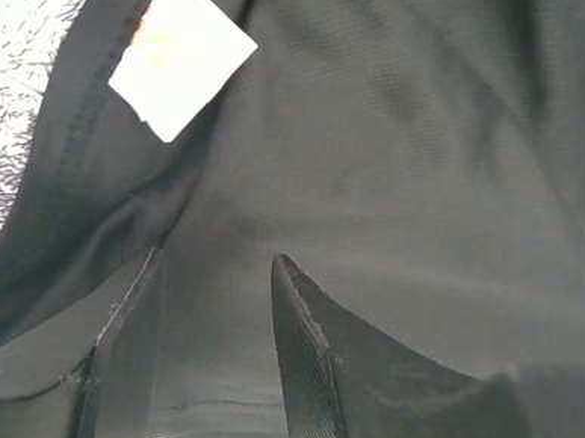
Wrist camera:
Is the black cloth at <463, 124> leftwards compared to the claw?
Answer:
Nope
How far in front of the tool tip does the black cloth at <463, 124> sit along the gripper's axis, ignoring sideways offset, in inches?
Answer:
1.3
